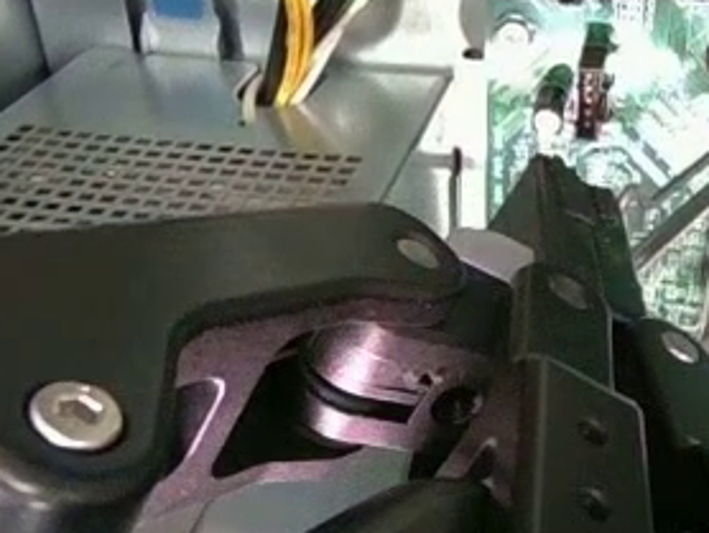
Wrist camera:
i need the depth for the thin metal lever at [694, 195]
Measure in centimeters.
20.5
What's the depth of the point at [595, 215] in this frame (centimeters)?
15.1
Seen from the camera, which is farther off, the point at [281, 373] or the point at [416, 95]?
point at [416, 95]
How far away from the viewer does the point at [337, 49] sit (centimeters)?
22.2
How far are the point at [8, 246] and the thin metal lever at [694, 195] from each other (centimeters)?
15.4
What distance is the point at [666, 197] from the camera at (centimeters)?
20.8
